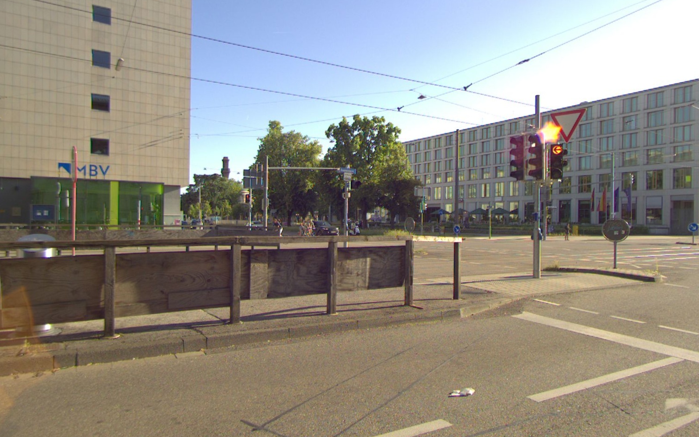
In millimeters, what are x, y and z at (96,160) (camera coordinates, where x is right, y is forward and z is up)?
(-19690, 34780, 4363)

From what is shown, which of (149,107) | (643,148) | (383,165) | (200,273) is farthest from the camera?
(643,148)

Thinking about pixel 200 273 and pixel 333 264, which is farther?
pixel 333 264

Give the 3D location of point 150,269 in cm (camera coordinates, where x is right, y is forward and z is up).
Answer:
(-229, 517, -56)

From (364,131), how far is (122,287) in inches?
2478

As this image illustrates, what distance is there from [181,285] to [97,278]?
0.91m

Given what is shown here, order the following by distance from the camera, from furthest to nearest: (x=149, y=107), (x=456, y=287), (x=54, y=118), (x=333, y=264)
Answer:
(x=149, y=107) > (x=54, y=118) > (x=456, y=287) > (x=333, y=264)

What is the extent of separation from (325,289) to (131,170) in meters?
34.6

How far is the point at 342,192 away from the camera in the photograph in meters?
73.9

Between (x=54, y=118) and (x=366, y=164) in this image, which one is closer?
(x=54, y=118)

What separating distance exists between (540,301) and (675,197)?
8511 centimetres

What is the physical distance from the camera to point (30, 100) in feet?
106

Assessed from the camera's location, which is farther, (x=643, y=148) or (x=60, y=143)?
(x=643, y=148)

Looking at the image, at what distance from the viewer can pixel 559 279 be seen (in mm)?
10838

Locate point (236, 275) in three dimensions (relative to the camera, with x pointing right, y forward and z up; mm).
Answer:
(-1438, 5735, -691)

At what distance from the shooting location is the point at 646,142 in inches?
3053

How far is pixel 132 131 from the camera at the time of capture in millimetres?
36109

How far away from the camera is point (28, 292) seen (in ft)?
14.9

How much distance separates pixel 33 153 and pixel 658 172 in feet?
279

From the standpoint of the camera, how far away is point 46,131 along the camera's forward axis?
3291 centimetres

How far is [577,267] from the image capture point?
524 inches

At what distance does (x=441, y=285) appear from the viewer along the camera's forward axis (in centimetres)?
964

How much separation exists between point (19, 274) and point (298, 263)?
10.4ft
